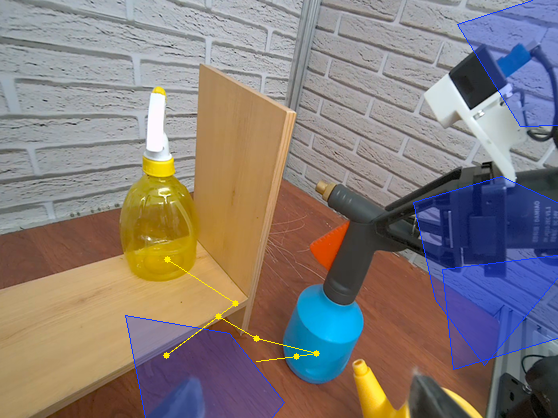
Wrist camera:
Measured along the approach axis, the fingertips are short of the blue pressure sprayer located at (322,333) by 17 centimeters.
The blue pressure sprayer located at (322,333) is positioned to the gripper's right.
